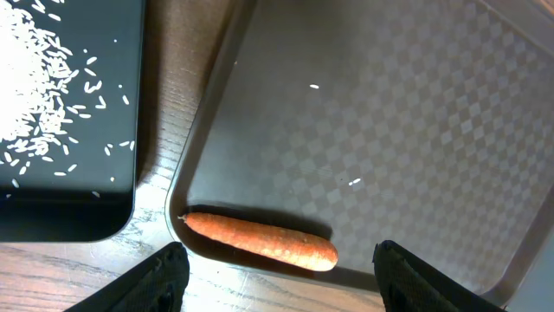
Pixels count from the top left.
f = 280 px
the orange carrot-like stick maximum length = 12.9 cm
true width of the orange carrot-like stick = 2.3 cm
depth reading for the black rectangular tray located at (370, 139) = 24.7 cm
